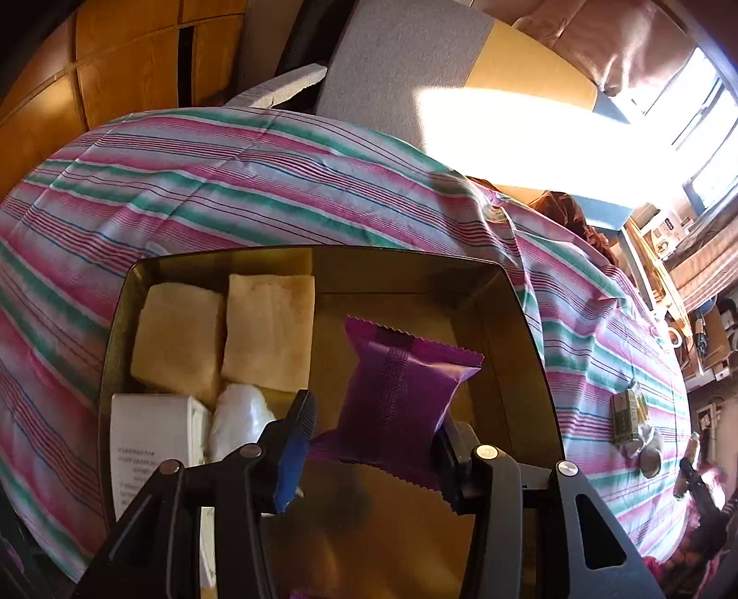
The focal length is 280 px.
How much further away from here is the gold tin box seen at (526, 350) than the white wrapped ball seen at (240, 419)? 5.4 centimetres
What's nearer the camera in this picture, pixel (402, 259) or the purple snack packet seen at (395, 392)? The purple snack packet seen at (395, 392)
What's the camera's distance to the white carton seen at (152, 437)? 9.7 centimetres
depth of pixel (319, 151) 29.7 centimetres
From the camera's point of view, is pixel (201, 115) or pixel (182, 285) farther away? Pixel (201, 115)
